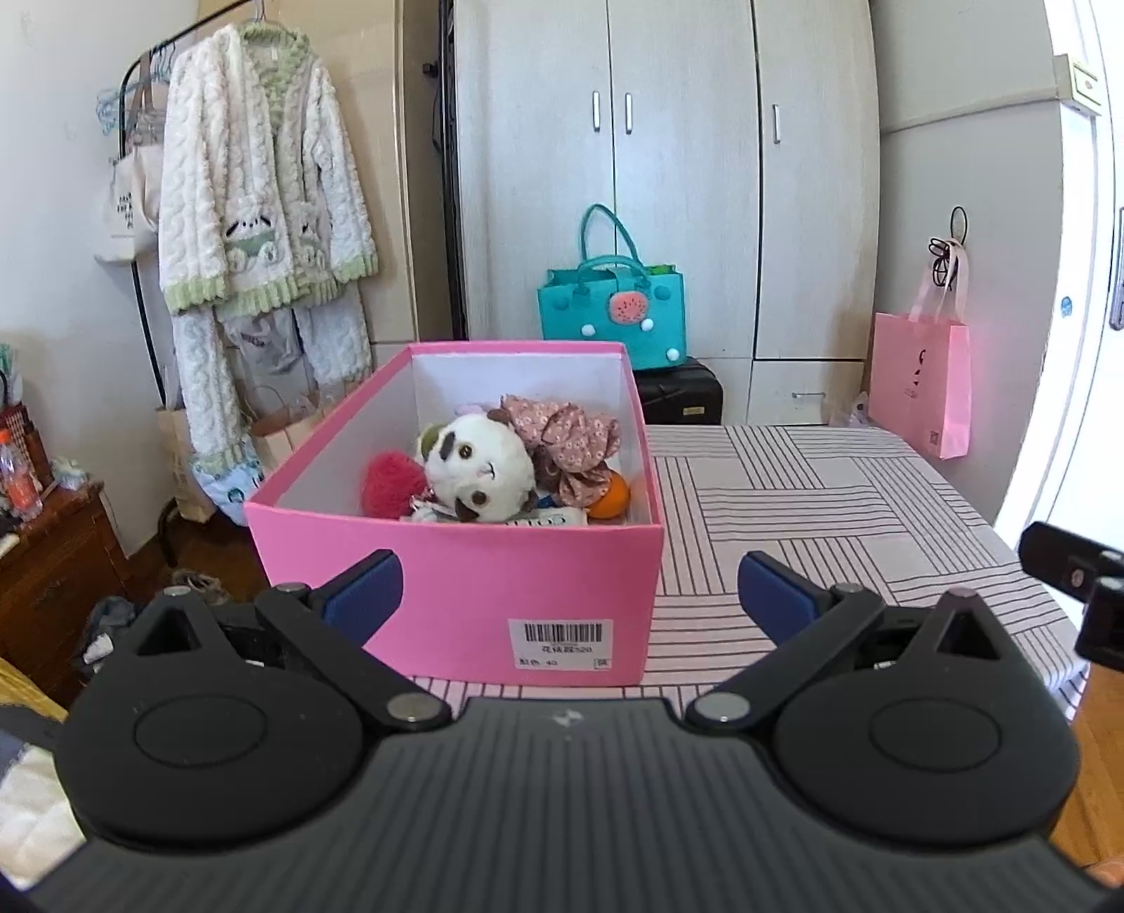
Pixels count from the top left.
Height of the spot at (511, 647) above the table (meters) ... 0.04
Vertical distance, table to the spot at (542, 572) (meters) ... 0.09
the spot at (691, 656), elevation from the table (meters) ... 0.00
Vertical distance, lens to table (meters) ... 0.24
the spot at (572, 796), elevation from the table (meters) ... 0.18
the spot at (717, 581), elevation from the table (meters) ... 0.00
